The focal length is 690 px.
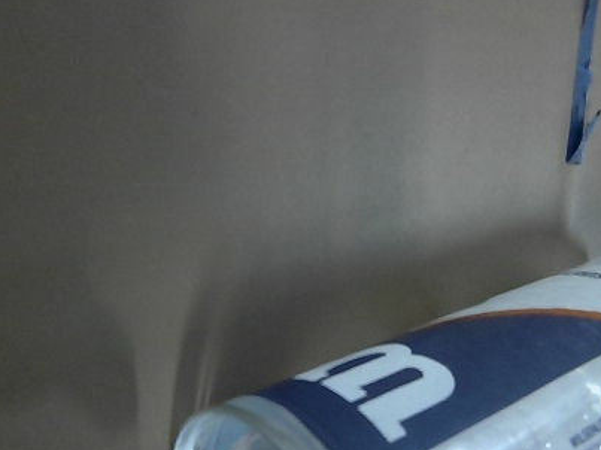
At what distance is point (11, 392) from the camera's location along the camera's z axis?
5.86 inches

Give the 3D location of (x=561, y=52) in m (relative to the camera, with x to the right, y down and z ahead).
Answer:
(0.095, -0.063, 0.252)

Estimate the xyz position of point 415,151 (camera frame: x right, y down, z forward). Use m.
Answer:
(0.036, -0.023, 0.213)

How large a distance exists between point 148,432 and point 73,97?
8.4cm

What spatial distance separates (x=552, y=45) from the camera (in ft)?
0.81

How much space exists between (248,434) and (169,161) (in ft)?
0.22

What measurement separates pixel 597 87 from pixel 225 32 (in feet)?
0.56

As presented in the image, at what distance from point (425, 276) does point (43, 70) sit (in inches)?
5.38

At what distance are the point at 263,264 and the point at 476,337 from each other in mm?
59

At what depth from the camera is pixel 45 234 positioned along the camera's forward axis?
0.483ft

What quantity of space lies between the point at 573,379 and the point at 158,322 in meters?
0.10

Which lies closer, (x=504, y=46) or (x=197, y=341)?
(x=197, y=341)

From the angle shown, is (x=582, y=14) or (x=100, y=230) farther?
(x=582, y=14)

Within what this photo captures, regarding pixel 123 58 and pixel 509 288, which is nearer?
pixel 123 58

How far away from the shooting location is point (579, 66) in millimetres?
261

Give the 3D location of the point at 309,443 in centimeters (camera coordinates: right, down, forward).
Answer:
(0.2, 4.4, 13.6)

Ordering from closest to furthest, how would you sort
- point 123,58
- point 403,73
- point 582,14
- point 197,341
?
point 123,58 → point 197,341 → point 403,73 → point 582,14

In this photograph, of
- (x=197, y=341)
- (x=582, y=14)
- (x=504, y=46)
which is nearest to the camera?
(x=197, y=341)

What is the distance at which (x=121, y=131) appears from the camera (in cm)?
15.4

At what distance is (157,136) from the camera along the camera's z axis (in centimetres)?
15.9

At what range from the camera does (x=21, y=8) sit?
0.447 ft

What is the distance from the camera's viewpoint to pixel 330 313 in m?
0.20

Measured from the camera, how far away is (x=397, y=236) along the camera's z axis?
216mm
